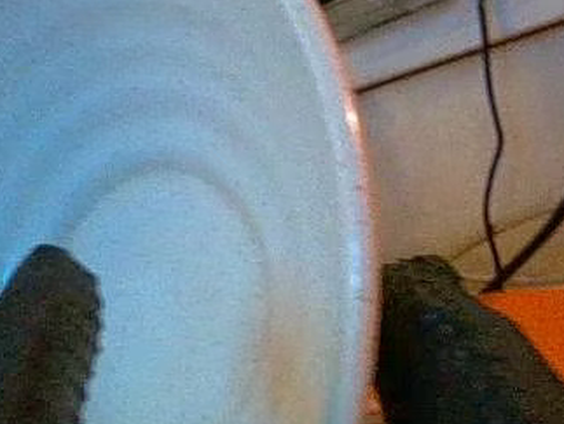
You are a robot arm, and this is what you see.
distance camera point (133, 54)
(1) 0.14 m
(2) 0.07 m
(3) 0.01 m
(4) 0.03 m
(1)
How far back from the lens is point (327, 142)?
(1) 0.08 m
(2) 0.16 m
(3) 0.04 m
(4) 0.31 m
(1)
From the viewpoint of this shot, is point (135, 175) under 0.07 m away?
(1) No
(2) Yes
(1)
Tell me how far into the scene point (411, 266) sits, measured from the camera.
(1) 0.10 m
(2) 0.15 m
(1)
What's the distance from my viewpoint to point (442, 34)?
(1) 0.49 m
(2) 0.92 m
(1)
Give me the direct distance from point (135, 175) to point (327, 142).
(1) 0.02 m
(2) 0.17 m
(3) 0.04 m
(4) 0.08 m
(4)
how far is it point (442, 34) to point (229, 253)
(1) 0.39 m
(2) 0.75 m
(3) 1.46 m
(4) 2.82 m
(1)
I'm checking: point (229, 253) further than 0.3 m from the camera?
(1) Yes
(2) No
(2)
